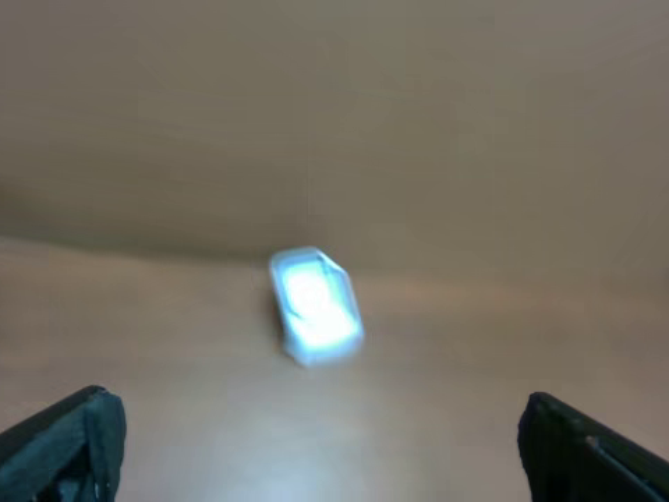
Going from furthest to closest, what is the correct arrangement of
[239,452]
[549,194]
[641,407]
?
[641,407], [549,194], [239,452]

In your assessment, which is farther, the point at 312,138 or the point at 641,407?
the point at 641,407

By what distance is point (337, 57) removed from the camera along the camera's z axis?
47.5 cm

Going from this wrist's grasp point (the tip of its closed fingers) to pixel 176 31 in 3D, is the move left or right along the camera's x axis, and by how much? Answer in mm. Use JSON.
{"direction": "left", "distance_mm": 151}

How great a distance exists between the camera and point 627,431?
71.6 cm

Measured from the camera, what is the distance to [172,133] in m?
0.530

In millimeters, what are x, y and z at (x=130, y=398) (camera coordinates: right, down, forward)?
(-255, 183, 552)

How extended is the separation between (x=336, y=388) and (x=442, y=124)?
377 millimetres

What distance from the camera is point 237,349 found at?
0.629 meters

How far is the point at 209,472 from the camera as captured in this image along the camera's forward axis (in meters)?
0.526

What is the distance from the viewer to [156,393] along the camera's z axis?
1.850ft

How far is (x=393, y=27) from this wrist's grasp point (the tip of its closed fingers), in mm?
449

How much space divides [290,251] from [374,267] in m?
0.151

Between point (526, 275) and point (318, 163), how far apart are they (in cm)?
47.9

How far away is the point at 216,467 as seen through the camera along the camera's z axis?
530 millimetres

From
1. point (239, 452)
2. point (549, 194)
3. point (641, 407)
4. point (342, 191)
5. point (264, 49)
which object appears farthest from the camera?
point (641, 407)

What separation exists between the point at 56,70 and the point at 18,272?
1.009 ft

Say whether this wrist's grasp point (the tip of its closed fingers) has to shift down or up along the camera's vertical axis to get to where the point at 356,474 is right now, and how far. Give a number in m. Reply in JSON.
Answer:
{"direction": "down", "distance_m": 0.248}

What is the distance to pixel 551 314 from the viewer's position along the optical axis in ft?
2.718

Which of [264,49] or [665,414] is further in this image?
[665,414]

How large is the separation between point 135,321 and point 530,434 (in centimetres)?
61.2

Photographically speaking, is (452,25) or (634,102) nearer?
(452,25)

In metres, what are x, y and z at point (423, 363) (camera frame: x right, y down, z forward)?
(0.134, 0.171, 0.695)

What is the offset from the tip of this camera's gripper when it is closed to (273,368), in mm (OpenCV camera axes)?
(-80, 129, 530)

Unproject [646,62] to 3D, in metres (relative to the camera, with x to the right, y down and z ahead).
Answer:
(0.350, -0.213, 0.518)

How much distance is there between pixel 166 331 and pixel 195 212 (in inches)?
6.69

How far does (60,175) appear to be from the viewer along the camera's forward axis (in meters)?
0.562
